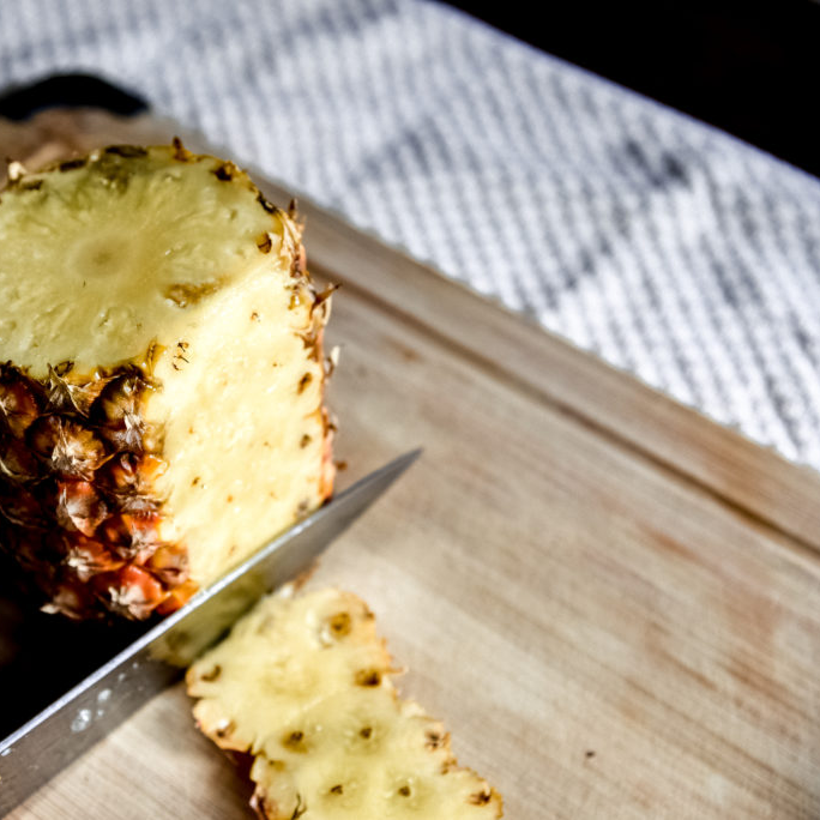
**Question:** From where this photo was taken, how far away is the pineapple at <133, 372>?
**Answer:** 42.6 cm

